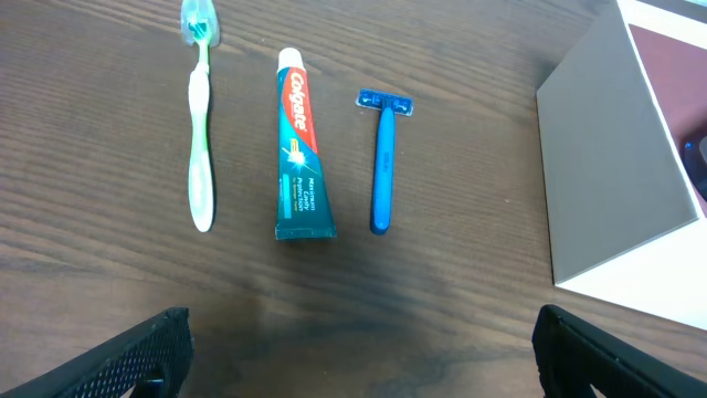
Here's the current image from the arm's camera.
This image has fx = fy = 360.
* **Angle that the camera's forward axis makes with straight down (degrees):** 33°
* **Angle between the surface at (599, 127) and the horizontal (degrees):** 87°
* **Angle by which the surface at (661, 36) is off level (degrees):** 83°
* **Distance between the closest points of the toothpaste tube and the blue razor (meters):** 0.021 m
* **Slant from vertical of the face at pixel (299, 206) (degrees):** 83°
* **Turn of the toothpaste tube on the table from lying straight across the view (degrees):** 84°
